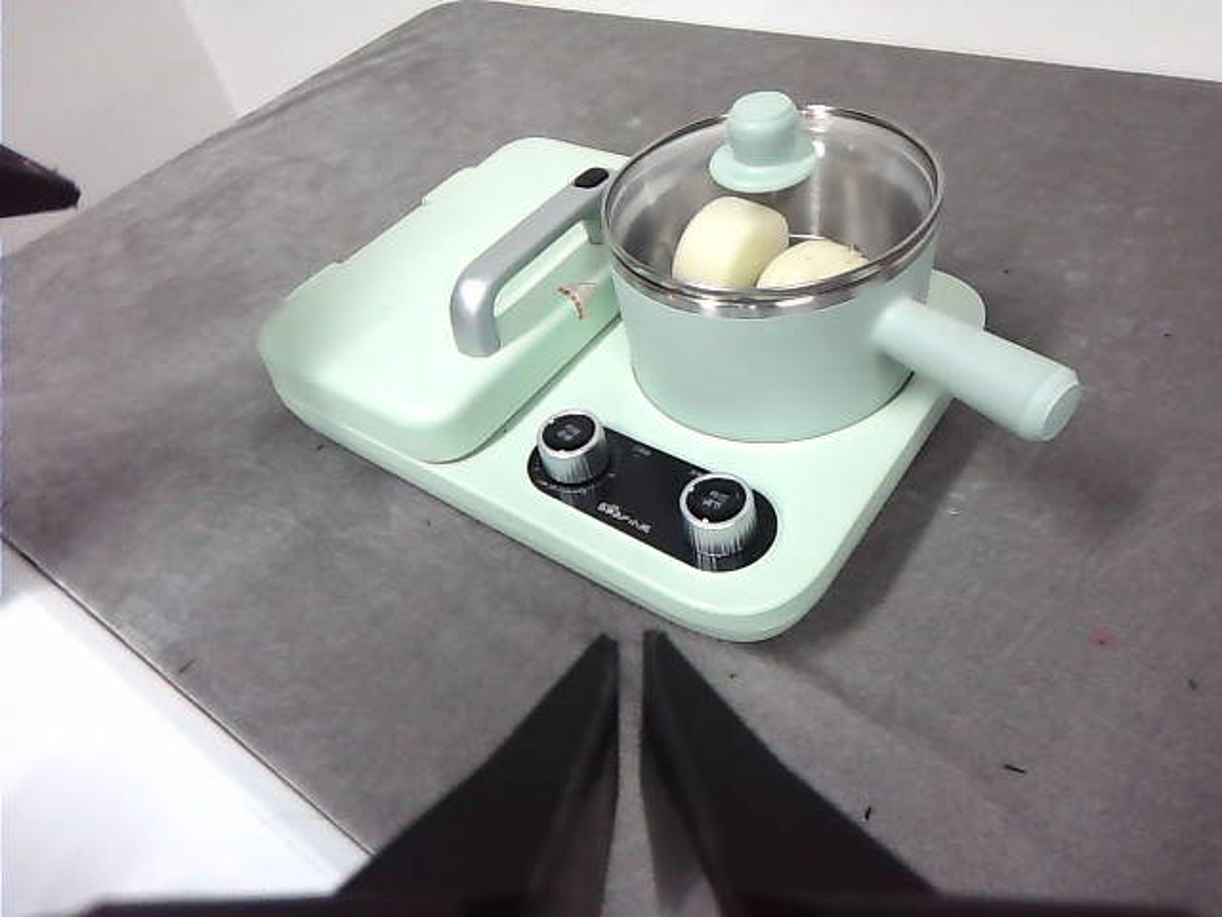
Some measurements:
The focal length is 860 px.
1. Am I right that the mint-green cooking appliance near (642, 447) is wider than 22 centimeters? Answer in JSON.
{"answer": true}
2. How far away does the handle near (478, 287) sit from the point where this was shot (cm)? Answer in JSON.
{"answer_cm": 43.3}
